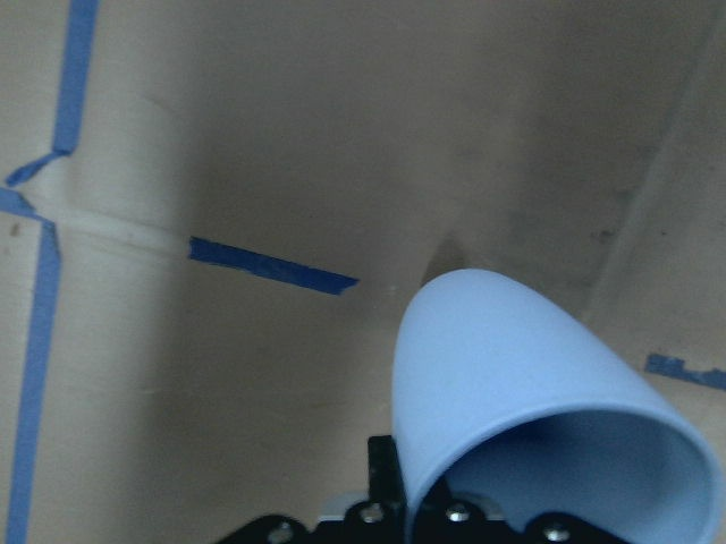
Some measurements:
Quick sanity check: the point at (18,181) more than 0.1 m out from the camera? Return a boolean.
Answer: True
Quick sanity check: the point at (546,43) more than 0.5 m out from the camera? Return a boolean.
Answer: False
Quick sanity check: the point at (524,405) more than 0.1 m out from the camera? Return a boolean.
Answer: True
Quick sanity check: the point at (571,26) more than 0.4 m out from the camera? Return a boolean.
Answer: False
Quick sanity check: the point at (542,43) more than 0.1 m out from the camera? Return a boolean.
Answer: True
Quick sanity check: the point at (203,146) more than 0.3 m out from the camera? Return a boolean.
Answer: False
